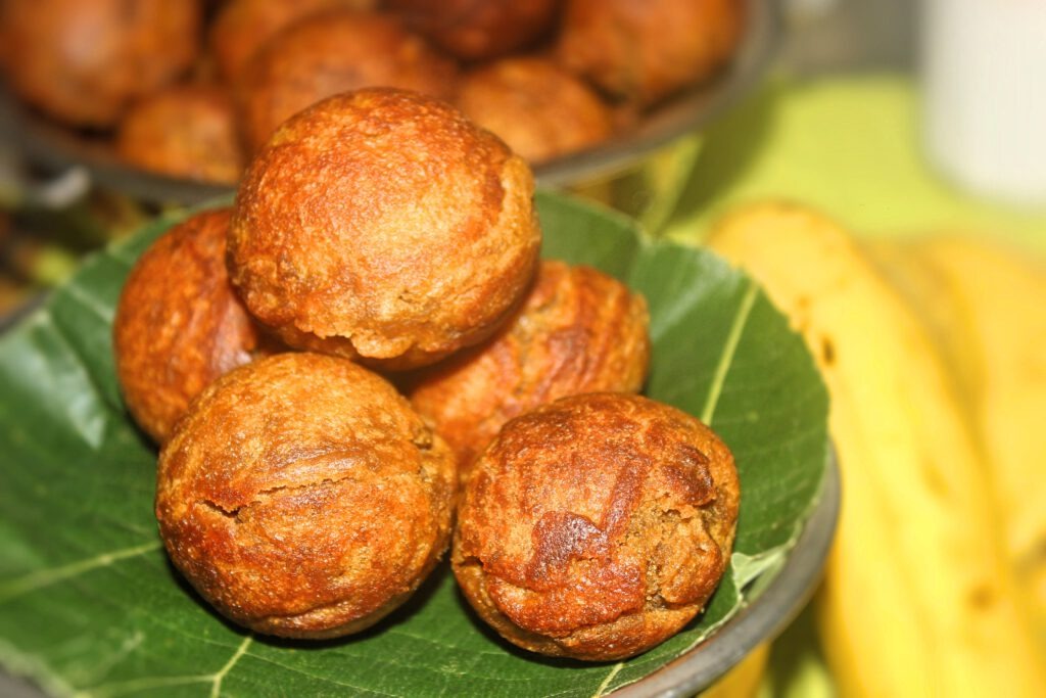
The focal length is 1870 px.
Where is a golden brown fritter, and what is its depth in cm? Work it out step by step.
Position in the image: (384, 229)
Edge pixels: (231, 231), (538, 229)
Size in pixels = √((538 - 231)² + (231 - 229)²) = 307 px
Actual size ≈ 5.3 cm
Distance from the camera = focal length · actual size / size in pixels = 1870 · 5.3 / 307 = 32.3 cm
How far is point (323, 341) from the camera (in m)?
0.325
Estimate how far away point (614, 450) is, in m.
0.312
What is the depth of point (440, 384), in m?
0.344
